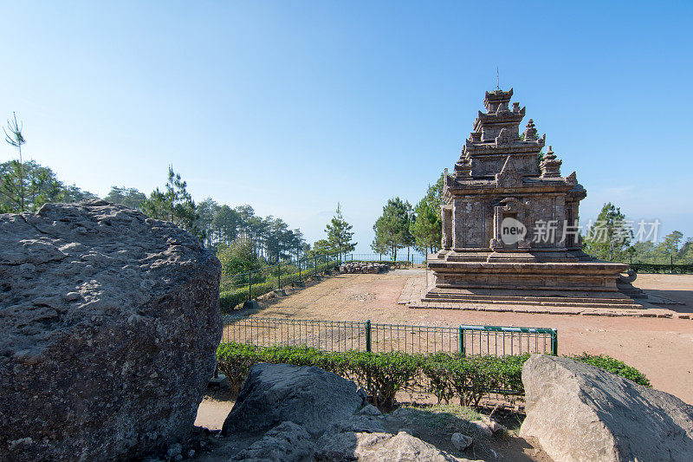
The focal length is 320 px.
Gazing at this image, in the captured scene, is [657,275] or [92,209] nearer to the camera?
[92,209]

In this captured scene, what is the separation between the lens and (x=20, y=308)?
2594mm

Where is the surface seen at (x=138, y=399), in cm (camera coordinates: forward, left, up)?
(293, 191, -154)

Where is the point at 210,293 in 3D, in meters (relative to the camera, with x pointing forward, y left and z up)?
(3.63, 1.54, -0.71)

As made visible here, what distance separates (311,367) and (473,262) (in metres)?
11.0

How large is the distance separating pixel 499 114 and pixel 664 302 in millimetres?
10477

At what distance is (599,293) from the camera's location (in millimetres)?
12508

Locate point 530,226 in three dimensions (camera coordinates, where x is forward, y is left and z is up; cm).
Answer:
(1422, -818, 19)

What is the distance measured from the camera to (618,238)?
2573 cm

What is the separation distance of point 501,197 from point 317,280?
13112mm

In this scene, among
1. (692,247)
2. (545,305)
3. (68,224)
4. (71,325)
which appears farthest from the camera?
(692,247)

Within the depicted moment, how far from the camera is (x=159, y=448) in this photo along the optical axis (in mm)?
3143

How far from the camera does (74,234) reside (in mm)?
3434

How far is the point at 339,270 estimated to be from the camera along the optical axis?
2762 cm

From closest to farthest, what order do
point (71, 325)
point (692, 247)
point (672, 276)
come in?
point (71, 325), point (672, 276), point (692, 247)

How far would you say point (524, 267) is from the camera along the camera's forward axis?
13039mm

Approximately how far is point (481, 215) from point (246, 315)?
10961 mm

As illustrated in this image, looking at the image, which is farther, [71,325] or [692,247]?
[692,247]

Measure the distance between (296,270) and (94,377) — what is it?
20.3m

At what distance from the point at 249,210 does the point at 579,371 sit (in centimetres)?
6119

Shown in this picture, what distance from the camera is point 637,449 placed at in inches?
129

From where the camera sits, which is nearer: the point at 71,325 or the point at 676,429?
the point at 71,325

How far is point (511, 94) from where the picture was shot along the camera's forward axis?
16.3m
